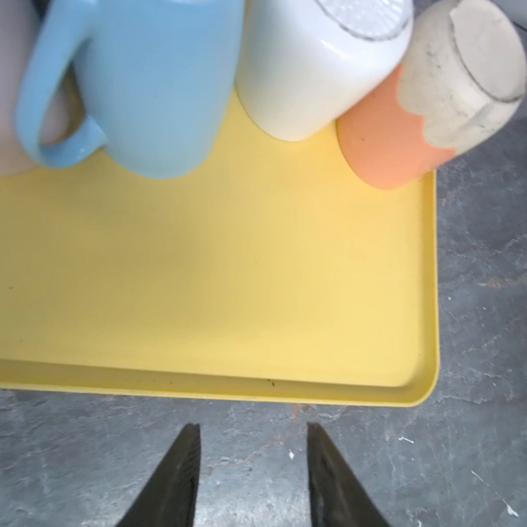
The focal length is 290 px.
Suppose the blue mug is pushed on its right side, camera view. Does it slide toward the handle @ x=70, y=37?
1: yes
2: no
1
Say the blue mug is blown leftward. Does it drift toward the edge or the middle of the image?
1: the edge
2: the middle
1
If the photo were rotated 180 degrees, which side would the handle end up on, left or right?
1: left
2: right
2
